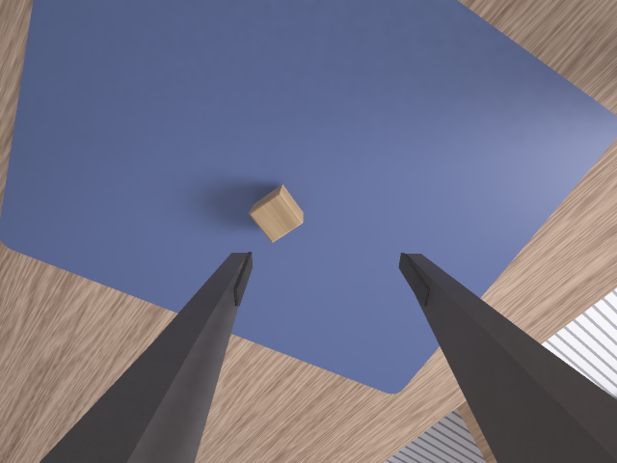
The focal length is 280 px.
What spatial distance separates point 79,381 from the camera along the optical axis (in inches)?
12.54

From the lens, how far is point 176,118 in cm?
22.3

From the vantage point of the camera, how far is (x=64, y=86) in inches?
8.38

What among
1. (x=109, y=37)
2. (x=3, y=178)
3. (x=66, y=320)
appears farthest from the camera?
(x=66, y=320)

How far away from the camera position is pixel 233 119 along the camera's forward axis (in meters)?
0.22

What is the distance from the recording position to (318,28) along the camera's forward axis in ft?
0.67

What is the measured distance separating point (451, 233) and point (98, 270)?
1.099 feet

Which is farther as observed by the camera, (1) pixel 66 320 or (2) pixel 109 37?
(1) pixel 66 320

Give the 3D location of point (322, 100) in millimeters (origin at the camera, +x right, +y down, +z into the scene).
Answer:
(11, -102, 220)

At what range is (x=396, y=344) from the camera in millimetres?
308

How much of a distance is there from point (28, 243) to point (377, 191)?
0.32 meters

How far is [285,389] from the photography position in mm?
330

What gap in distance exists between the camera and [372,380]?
326mm

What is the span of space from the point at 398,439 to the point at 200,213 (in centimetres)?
37.4

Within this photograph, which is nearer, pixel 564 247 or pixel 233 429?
pixel 564 247

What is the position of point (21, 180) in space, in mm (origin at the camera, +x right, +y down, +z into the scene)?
(-241, -43, 237)

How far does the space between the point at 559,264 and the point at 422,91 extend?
0.728 ft

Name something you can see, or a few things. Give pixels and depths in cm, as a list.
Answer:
- cube (277,213): 22.0 cm
